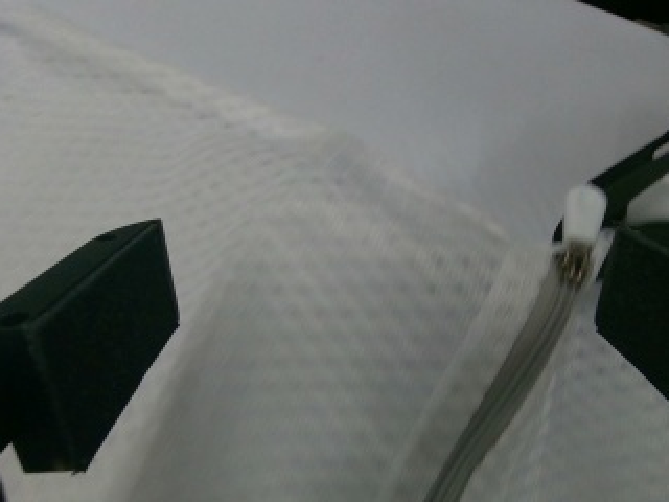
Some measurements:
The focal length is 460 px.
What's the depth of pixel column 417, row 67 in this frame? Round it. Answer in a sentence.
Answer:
Pixel column 417, row 67 lies at roughly 9 inches from the camera.
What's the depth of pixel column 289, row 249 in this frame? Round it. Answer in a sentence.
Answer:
Pixel column 289, row 249 lies at roughly 6 inches from the camera.
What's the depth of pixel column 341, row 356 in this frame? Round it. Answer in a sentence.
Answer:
Pixel column 341, row 356 lies at roughly 6 inches from the camera.
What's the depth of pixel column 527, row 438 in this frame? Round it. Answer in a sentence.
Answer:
Pixel column 527, row 438 lies at roughly 6 inches from the camera.
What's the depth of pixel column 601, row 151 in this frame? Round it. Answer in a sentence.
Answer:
Pixel column 601, row 151 lies at roughly 8 inches from the camera.
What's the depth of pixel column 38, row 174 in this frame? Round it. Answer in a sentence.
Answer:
Pixel column 38, row 174 lies at roughly 7 inches from the camera.
